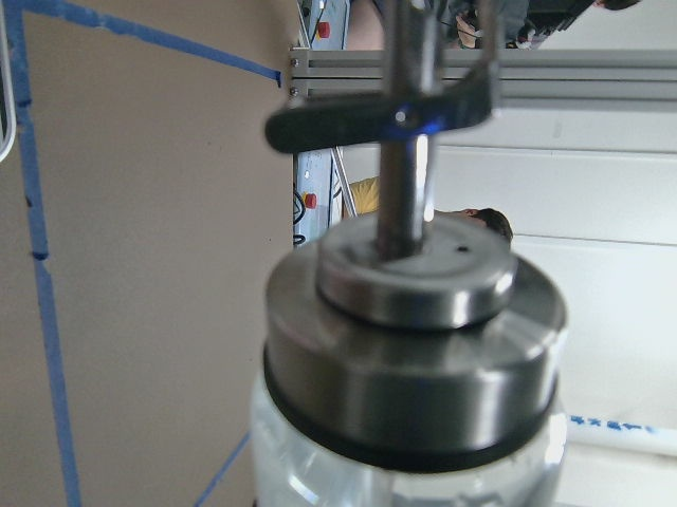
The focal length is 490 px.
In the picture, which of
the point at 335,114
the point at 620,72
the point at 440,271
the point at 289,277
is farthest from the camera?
the point at 620,72

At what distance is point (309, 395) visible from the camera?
0.561ft

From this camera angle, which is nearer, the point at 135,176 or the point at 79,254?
the point at 79,254

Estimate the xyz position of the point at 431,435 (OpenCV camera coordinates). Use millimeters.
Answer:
(30, 61, 162)

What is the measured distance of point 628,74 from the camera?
0.501 meters

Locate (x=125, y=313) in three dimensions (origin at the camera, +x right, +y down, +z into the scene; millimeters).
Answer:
(-144, 41, 329)

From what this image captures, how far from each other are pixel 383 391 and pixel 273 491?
0.100m

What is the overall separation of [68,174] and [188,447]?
10.42 inches

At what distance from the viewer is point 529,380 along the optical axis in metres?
0.179

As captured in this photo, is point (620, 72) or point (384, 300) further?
point (620, 72)

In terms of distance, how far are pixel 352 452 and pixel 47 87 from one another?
0.235 meters

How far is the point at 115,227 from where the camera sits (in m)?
0.313

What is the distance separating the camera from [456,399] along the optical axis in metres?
0.160

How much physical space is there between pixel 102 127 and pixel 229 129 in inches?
6.55

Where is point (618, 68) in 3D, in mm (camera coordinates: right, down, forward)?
(287, -190, 502)

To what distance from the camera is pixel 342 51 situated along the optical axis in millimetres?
557

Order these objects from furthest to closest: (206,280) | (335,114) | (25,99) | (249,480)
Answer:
1. (249,480)
2. (206,280)
3. (25,99)
4. (335,114)

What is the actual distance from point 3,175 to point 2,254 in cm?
3.8

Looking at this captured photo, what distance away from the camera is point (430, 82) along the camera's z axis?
15.5 centimetres

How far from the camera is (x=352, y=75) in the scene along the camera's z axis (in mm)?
559

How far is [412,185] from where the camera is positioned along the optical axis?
0.559ft

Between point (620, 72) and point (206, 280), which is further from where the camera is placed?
point (620, 72)

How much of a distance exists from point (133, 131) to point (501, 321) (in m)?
0.262
